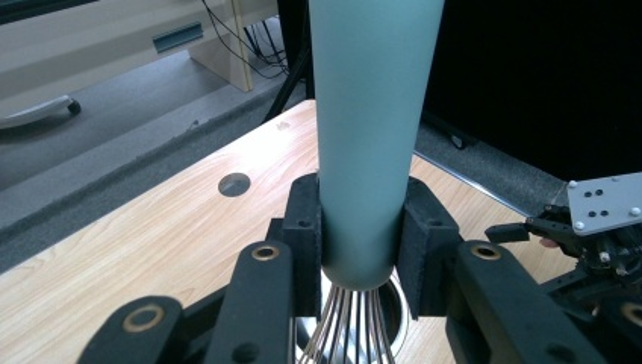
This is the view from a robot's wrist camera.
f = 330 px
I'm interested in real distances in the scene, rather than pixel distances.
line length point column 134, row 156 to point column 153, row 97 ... 42.2 cm
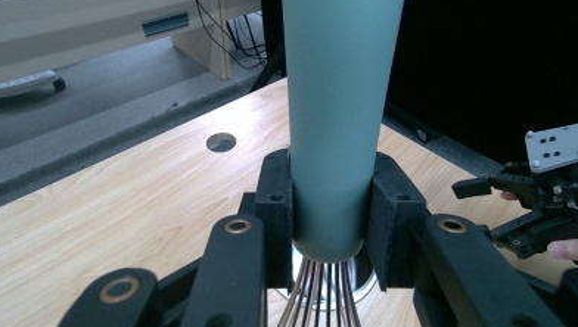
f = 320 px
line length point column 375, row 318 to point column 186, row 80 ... 162.2 cm
